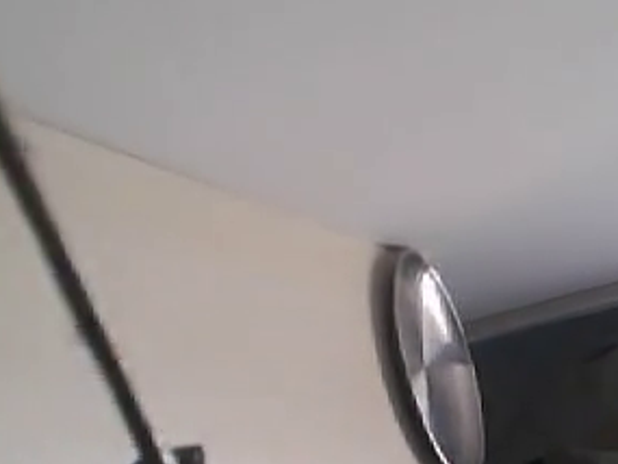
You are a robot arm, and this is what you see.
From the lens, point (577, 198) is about 878 mm away.
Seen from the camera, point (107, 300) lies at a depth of 487 mm.
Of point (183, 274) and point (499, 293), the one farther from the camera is point (499, 293).
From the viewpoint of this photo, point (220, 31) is 428 mm away.
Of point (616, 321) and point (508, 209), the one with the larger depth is point (616, 321).
